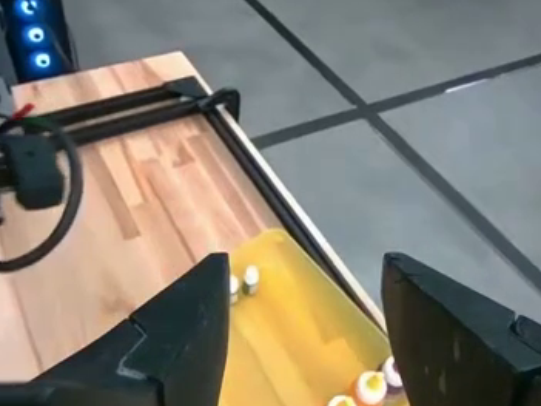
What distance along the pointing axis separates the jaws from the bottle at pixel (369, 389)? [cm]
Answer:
27.9 cm from the fingertips.
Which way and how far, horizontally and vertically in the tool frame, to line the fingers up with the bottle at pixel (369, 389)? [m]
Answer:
Shift 0.084 m right and 0.281 m down.
